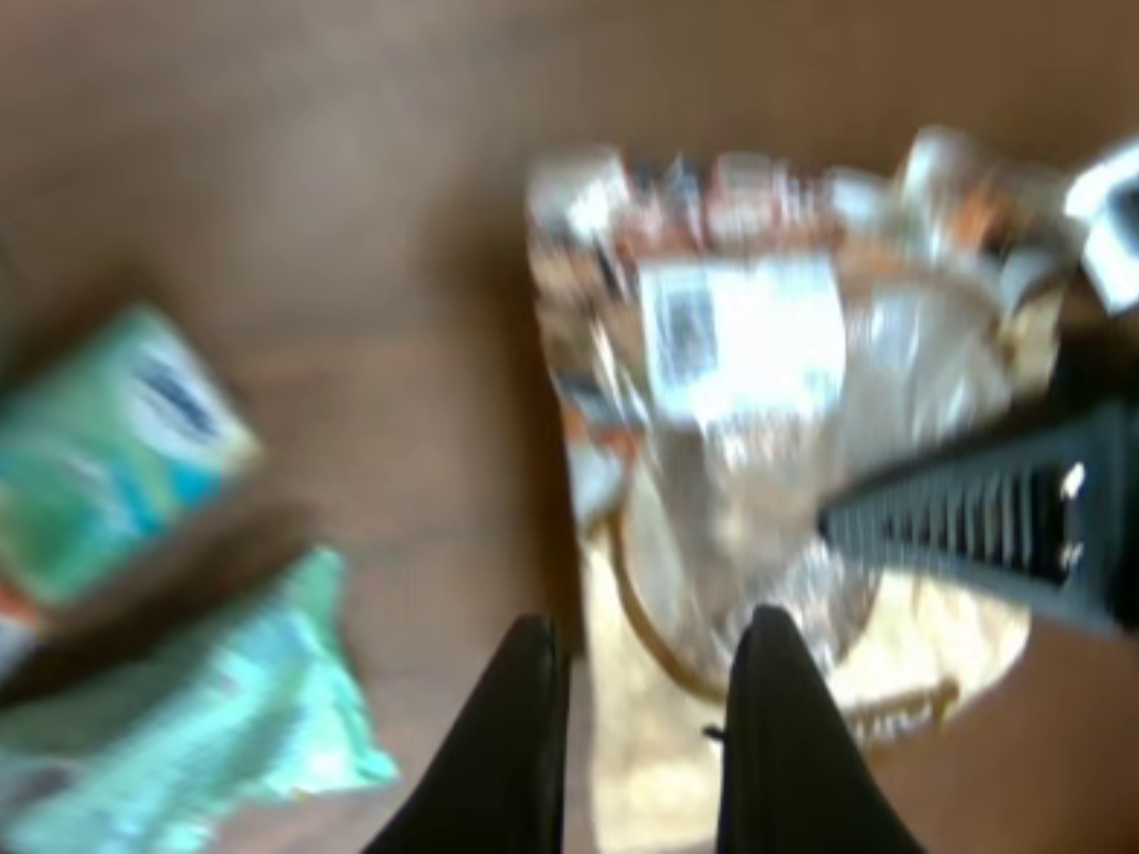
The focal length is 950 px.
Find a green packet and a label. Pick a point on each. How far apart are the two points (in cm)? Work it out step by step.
Green packet: at (117, 445), depth ≈ 25.9 cm
Label: at (771, 355), depth ≈ 25.8 cm
Difference in the image plane ≈ 18.2 cm
Depth difference = 25.9 − 25.8 = 0.1 cm
Distance = √(difference in the image plane² + depth difference²) = √(18.2² + 0.1²) = 18.2 cm
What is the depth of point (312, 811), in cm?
32.4
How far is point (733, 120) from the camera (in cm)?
34.7
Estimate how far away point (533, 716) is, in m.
0.069
